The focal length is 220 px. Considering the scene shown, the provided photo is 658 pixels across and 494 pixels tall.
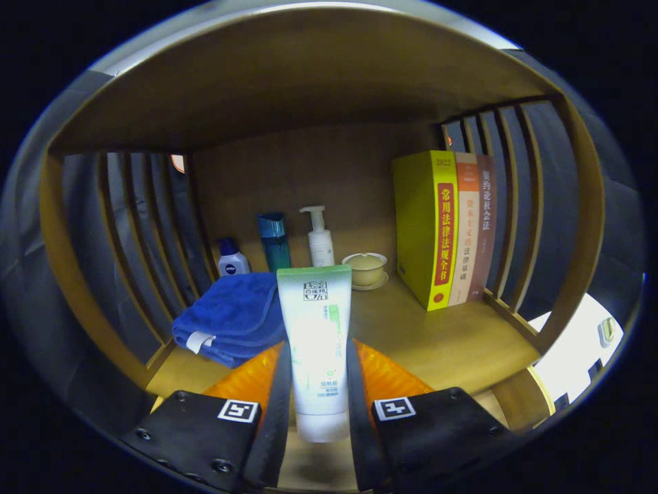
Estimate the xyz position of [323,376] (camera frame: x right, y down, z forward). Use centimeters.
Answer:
(-0.2, 8.9, 11.5)

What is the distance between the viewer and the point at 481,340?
303 millimetres

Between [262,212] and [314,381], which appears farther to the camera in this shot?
[262,212]

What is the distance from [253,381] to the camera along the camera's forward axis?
8.8cm

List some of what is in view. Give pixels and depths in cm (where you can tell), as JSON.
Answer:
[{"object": "teal bottle", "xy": [274, 241], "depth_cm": 53.5}, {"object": "white pump bottle", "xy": [319, 241], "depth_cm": 53.2}, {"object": "folded blue towel", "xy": [235, 316]}, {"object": "saucer", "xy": [373, 287], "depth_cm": 54.7}, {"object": "small blue-capped bottle", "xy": [232, 260], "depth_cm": 54.9}, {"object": "white-and-green squeeze tube", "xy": [315, 330], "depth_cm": 12.7}]

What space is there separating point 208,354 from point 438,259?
0.475 metres

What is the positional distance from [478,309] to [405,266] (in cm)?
22.1

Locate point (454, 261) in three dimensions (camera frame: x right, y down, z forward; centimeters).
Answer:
(25.0, 3.0, 40.0)

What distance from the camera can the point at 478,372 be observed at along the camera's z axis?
237 millimetres

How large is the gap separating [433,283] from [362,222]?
0.802 ft

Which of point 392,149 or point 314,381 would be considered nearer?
point 314,381

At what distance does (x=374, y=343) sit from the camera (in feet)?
1.205

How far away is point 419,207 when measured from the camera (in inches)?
16.49

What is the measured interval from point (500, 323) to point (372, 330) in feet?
0.892

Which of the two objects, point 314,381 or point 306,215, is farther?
point 306,215

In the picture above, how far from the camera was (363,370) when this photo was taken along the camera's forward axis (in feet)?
0.333

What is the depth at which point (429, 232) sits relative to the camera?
39.6 cm

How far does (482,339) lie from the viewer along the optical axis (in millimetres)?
304
